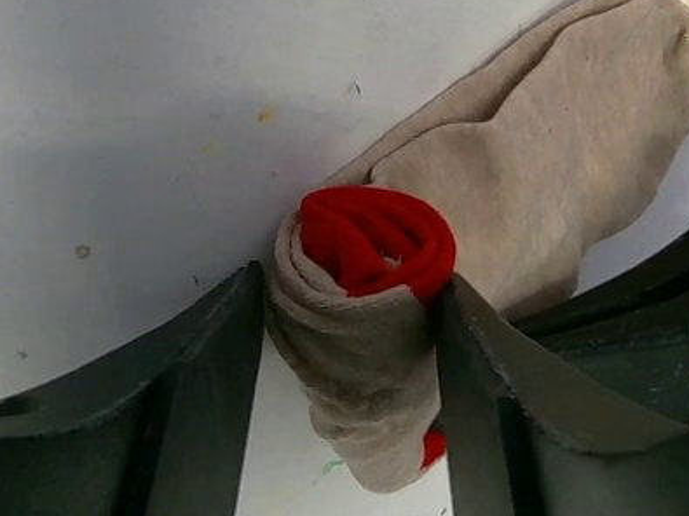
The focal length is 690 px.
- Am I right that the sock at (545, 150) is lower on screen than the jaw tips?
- no
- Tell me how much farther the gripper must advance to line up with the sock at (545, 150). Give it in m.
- approximately 0.045 m
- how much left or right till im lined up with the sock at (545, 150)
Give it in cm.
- right by 5.1 cm
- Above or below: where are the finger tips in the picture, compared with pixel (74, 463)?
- above
